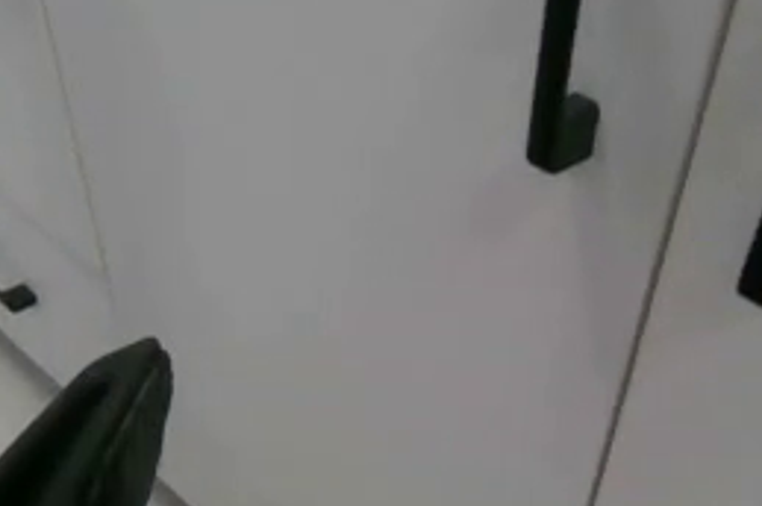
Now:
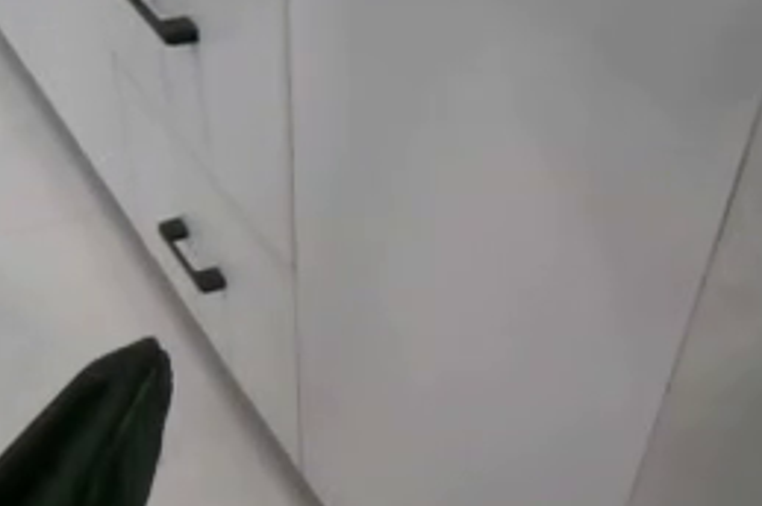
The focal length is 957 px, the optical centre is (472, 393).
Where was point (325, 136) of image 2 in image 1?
[109, 137]
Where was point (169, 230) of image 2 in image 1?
out of view
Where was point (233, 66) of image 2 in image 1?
out of view
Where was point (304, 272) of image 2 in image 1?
[115, 274]
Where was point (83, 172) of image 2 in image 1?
out of view
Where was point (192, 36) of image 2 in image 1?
out of view
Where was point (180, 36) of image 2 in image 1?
out of view
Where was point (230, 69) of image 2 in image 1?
out of view
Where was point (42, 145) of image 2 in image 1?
out of view
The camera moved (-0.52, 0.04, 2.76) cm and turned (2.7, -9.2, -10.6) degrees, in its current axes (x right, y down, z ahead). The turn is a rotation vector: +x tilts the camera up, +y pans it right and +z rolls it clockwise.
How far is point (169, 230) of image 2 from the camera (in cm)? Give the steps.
In image 1: out of view, so can't triangulate
Depth ≈ 88.1 cm
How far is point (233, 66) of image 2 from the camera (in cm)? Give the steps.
In image 1: out of view, so can't triangulate
Depth ≈ 66.4 cm
